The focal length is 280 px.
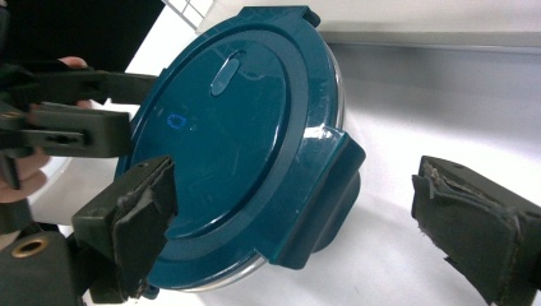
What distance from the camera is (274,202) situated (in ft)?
0.32

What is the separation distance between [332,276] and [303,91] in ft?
0.32

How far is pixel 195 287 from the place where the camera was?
0.349ft

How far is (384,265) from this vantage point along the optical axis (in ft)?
0.43

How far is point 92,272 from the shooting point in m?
0.06

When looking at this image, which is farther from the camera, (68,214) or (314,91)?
(68,214)

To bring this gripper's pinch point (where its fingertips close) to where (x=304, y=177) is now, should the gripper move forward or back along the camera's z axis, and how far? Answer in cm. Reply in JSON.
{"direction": "back", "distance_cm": 1.9}

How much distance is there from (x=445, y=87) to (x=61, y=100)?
0.24m

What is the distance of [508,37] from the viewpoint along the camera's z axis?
12.8 cm

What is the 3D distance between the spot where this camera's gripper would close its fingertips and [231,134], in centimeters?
3.1

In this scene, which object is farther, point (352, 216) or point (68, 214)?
point (68, 214)

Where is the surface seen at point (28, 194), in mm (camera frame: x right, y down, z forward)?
(-169, 29, 193)

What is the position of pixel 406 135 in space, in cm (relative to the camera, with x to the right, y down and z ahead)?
(7.4, -0.9, 14.9)

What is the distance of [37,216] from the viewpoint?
265 millimetres

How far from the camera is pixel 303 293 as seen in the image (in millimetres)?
149

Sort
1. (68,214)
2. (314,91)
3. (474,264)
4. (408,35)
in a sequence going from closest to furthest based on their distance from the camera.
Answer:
(474,264)
(314,91)
(408,35)
(68,214)

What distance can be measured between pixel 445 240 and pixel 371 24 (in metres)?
0.14

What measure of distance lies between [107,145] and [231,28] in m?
0.09

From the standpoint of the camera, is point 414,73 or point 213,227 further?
point 414,73

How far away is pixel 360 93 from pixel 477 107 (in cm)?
6.2

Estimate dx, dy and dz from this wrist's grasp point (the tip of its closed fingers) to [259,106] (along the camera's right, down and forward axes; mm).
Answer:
(-13, -26, 5)

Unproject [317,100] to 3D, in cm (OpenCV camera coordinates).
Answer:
(1.7, -1.9, 10.1)

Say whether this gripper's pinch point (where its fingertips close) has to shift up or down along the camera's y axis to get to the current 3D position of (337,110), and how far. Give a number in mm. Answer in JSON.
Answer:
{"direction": "up", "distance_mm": 21}

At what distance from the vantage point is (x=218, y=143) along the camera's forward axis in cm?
12.5

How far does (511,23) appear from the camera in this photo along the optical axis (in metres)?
0.13

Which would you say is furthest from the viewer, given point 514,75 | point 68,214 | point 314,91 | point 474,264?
point 68,214

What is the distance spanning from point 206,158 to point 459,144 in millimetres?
121
